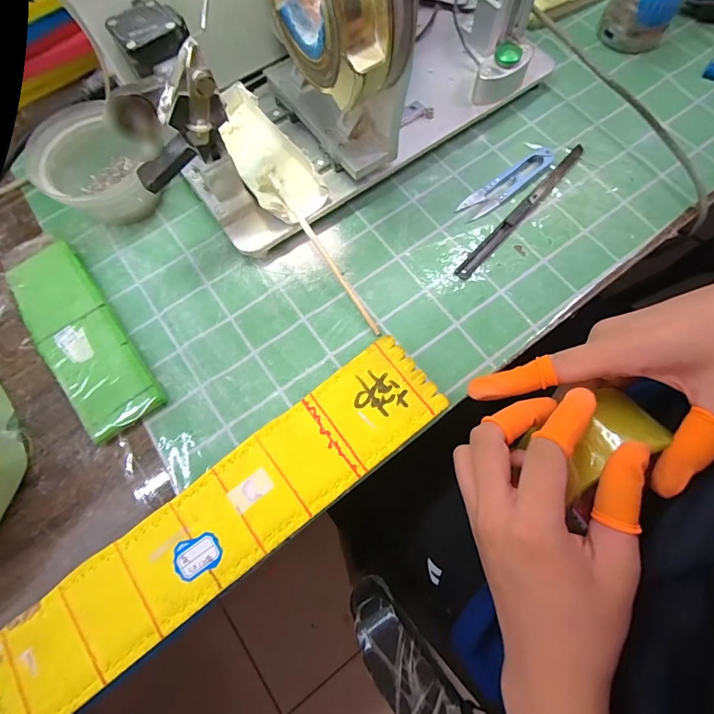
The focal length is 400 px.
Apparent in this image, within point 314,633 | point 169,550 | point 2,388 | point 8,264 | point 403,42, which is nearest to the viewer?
point 403,42

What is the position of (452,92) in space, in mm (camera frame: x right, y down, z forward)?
(89, -246, 369)

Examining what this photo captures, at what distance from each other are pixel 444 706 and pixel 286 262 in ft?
1.141

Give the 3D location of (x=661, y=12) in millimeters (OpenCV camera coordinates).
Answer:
(281, -318, 367)

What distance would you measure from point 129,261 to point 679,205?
19.01 inches

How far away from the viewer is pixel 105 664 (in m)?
0.232

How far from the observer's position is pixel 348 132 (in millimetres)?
327

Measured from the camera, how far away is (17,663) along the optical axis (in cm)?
23.1

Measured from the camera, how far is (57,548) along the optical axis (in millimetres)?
273

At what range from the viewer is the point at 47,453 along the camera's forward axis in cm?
29.6

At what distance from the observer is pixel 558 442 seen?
8.61 inches

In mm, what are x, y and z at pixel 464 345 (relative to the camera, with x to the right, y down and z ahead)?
(85, -9, 312)

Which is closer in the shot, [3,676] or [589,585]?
[589,585]

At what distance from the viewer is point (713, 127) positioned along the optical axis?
37.2 centimetres

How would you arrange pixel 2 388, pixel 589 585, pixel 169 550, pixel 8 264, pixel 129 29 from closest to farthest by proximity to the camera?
pixel 589 585 → pixel 169 550 → pixel 129 29 → pixel 2 388 → pixel 8 264

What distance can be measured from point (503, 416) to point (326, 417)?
0.115m

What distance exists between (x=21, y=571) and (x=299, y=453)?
208mm

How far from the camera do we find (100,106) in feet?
1.097

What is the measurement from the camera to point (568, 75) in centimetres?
40.1

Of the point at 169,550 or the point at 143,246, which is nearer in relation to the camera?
the point at 169,550

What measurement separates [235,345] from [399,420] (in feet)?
0.475

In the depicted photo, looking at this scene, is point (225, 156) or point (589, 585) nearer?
point (589, 585)
